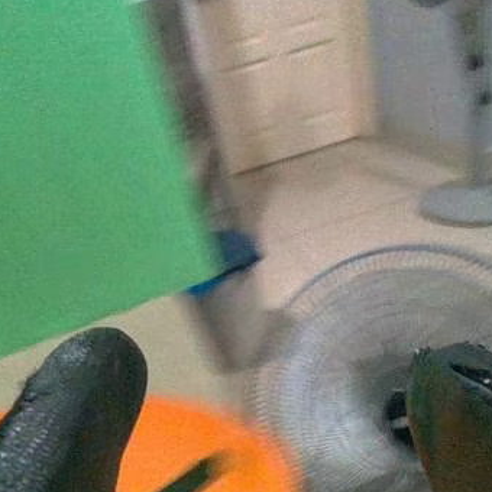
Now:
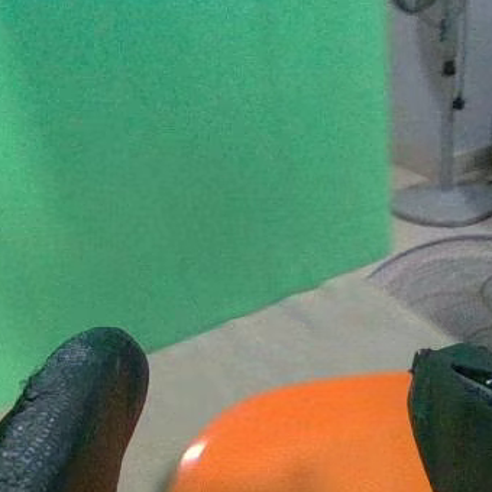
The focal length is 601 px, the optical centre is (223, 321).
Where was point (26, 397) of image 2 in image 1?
on the gripper
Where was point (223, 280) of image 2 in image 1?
[32, 302]
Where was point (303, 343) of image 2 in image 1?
hidden
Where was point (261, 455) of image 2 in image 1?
out of view
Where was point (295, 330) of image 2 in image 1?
hidden
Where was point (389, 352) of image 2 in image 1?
hidden
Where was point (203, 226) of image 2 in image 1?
out of view
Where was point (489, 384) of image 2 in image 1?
on the gripper
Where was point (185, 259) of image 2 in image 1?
out of view
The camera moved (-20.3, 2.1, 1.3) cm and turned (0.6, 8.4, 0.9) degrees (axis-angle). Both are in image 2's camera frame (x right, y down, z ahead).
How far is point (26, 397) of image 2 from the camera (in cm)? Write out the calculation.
In image 1: it moves with the camera, so can't triangulate
Estimated depth ≈ 7.5 cm
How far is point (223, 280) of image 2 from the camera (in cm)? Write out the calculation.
In image 1: (32, 302)
Lens distortion: small
Without the rotation = (32, 302) rotated by (-0.6, -8.4, -0.9) degrees = (-71, 311)
Disparity in x = -71 - 223 = -294 px
Pixels from centre = -71 - 223 = -294 px
Depth = (focal length × move right - pixels from centre × move ahead) / disparity = (601 × (-20.3) - (-294) × 1.3) / (-294) = (-12200.3 - (-382.2)) / (-294) = -11818.1 / (-294) = 40.2 cm
